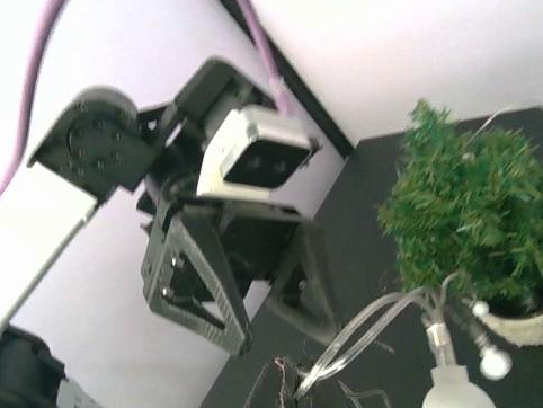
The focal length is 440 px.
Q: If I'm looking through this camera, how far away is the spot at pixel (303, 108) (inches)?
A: Approx. 41.0 inches
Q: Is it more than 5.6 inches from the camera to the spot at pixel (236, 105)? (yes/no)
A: Yes
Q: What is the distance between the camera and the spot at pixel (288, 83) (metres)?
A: Approx. 0.998 metres
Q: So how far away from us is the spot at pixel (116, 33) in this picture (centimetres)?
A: Approx. 78.9 centimetres
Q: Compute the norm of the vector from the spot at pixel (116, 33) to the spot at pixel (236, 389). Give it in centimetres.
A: Approx. 65.9 centimetres
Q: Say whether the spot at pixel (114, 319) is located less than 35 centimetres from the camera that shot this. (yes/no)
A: No
